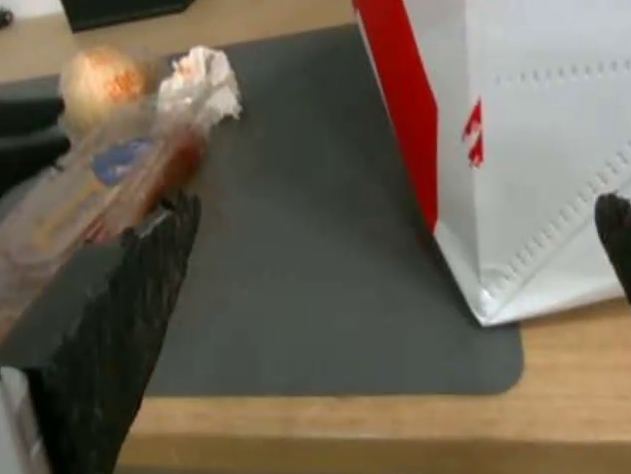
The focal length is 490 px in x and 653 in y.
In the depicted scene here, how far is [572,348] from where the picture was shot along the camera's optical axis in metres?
0.223

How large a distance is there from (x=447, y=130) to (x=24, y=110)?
26.3 cm

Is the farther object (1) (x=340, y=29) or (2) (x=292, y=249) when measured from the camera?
(1) (x=340, y=29)

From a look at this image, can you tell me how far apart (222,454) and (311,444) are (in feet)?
0.160

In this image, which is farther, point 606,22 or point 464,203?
point 464,203

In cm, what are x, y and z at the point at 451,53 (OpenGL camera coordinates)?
(5.7, 5.8, -19.6)

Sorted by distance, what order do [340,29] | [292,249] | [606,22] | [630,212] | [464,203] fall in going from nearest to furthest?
[630,212], [606,22], [464,203], [292,249], [340,29]

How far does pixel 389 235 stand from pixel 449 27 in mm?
136

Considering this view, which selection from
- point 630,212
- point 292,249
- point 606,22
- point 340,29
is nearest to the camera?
point 630,212

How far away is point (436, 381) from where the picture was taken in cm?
23.1

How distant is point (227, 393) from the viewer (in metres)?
0.263

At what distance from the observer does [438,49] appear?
0.201 metres

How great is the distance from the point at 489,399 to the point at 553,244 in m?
0.061

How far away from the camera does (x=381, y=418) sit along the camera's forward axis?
0.227m

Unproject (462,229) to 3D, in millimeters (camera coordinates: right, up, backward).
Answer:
(72, 3, -231)

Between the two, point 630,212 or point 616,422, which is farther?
point 616,422

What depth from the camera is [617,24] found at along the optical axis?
17.2 centimetres

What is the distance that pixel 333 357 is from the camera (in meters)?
0.260

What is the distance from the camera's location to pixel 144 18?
77.5 cm

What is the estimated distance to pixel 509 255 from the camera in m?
0.221

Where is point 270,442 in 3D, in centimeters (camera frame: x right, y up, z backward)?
(-2.1, -7.4, -23.9)

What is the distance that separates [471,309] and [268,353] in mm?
113
